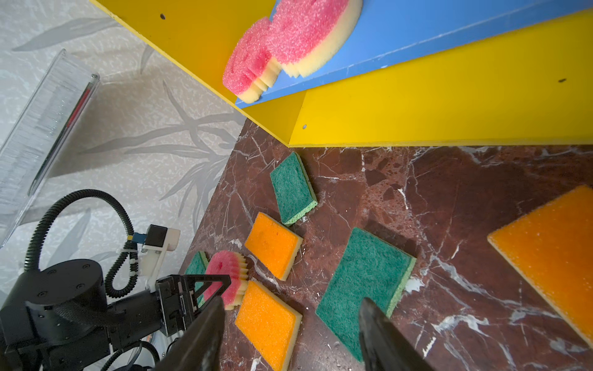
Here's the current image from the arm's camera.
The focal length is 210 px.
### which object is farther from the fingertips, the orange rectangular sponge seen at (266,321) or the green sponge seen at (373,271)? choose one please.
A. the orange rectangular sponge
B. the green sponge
A.

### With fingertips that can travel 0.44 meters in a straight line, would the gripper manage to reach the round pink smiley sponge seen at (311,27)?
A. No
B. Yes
B.

